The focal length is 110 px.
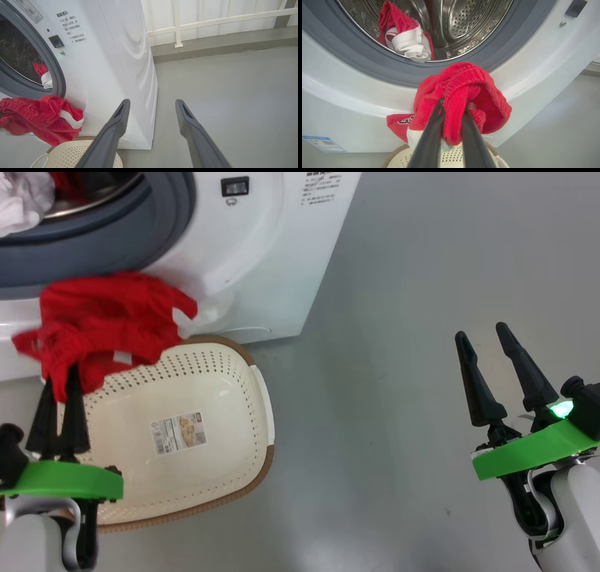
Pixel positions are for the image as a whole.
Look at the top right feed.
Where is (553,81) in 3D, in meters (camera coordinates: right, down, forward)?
(0.199, -0.016, 0.215)

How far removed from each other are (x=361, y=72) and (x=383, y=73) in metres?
0.039

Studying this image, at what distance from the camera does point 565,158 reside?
1.685 feet

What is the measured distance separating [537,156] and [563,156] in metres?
0.165

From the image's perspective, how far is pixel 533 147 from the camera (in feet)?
1.675

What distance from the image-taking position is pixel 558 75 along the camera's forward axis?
209 millimetres

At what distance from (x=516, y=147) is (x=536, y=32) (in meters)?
0.497

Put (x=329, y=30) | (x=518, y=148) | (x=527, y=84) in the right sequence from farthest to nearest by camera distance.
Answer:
(x=518, y=148)
(x=527, y=84)
(x=329, y=30)

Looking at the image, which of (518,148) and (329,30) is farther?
(518,148)

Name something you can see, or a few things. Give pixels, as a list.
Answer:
- basket (453, 159)
- red garment (462, 98)

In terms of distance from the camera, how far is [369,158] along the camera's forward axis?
34.9 cm

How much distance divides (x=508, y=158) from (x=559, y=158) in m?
0.282

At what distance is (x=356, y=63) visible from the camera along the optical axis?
0.211 m

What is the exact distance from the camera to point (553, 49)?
189mm

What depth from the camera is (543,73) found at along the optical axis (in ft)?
0.705

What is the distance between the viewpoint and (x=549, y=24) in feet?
0.573

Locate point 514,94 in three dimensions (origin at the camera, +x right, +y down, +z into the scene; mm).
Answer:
(141, 11, 252)
